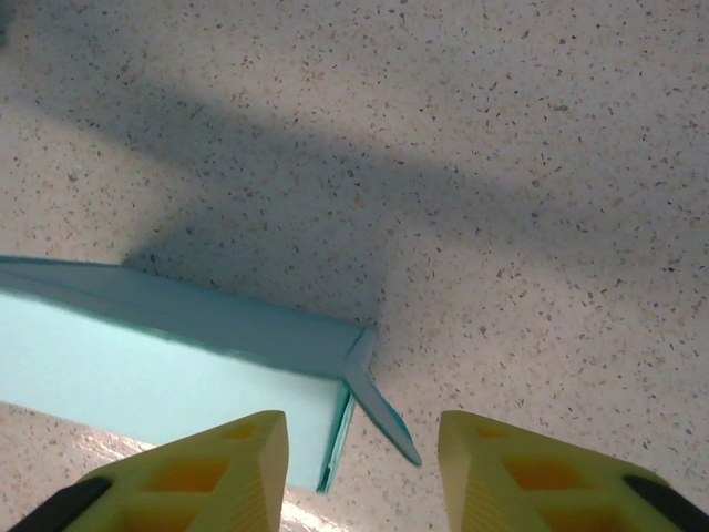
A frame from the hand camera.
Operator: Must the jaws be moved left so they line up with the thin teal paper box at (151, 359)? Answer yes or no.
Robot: yes
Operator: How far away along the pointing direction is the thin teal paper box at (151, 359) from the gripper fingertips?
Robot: 3.9 cm along the approach axis.
